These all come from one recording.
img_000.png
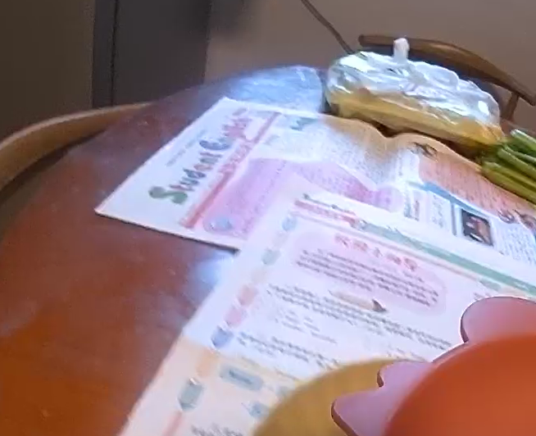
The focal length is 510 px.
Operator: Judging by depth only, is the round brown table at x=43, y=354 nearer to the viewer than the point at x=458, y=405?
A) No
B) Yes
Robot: A)
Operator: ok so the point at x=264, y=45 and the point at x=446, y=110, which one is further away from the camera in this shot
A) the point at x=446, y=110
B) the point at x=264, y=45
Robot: B)
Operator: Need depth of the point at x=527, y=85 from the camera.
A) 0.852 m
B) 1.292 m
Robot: B)
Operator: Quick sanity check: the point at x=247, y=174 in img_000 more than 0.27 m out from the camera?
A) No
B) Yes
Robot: B)
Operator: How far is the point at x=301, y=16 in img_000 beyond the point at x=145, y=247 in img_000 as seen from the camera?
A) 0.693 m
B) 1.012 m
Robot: B)
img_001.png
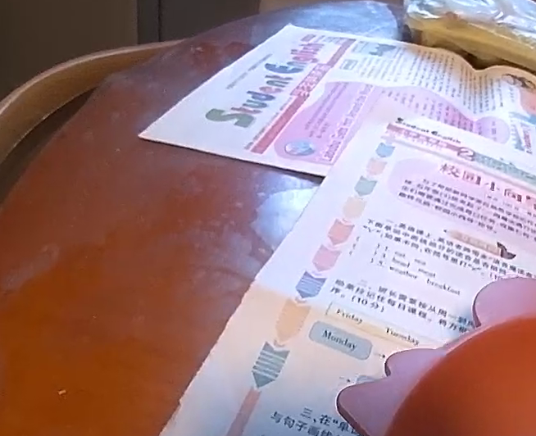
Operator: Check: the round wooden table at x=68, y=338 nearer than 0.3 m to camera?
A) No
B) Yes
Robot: B)
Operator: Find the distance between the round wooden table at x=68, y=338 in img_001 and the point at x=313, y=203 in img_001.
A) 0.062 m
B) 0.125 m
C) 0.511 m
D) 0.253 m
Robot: B)
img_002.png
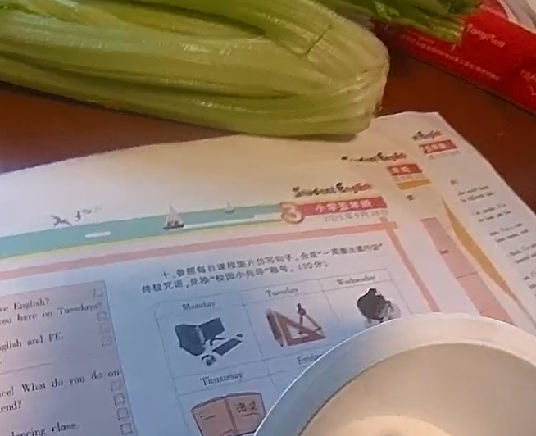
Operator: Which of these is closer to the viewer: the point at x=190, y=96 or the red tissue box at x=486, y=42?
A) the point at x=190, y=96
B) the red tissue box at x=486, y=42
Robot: A)
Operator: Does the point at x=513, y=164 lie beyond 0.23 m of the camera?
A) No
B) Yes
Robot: B)
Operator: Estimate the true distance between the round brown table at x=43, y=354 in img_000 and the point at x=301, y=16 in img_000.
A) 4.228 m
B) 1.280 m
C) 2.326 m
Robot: B)
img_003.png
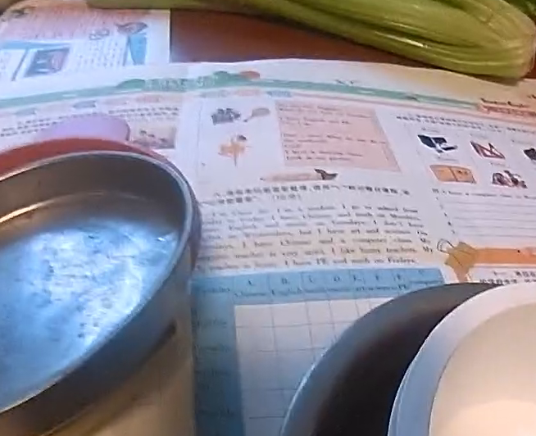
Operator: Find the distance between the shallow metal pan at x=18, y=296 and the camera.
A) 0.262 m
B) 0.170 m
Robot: B)
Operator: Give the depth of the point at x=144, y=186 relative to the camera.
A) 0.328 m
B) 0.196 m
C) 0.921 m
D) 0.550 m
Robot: B)
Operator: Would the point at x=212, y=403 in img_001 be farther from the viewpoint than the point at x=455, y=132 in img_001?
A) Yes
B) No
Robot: B)
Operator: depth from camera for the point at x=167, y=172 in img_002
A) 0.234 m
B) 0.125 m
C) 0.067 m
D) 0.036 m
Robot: A)
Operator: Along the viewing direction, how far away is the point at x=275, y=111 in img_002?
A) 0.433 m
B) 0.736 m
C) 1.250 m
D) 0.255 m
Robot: D)
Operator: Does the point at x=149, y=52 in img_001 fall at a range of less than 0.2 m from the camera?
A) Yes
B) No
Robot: B)
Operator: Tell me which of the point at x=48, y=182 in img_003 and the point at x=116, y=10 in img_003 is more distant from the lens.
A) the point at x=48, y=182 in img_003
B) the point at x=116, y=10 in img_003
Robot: B)
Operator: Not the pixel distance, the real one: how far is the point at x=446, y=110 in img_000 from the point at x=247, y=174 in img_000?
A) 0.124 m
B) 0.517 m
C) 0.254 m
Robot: C)
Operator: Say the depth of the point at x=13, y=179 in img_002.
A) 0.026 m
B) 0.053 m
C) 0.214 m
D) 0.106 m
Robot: C)
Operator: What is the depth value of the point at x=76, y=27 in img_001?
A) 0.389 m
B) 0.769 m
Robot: B)
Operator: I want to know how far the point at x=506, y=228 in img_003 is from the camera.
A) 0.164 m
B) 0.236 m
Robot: B)
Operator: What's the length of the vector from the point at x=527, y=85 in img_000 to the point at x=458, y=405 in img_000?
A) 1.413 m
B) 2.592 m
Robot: A)
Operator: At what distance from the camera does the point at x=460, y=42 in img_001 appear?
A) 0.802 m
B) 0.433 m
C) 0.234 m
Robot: B)
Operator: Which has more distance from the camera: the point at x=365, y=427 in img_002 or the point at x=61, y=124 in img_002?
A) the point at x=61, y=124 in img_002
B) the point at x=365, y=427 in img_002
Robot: A)
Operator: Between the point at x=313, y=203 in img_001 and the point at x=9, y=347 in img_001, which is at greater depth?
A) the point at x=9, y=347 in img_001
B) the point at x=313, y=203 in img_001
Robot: B)
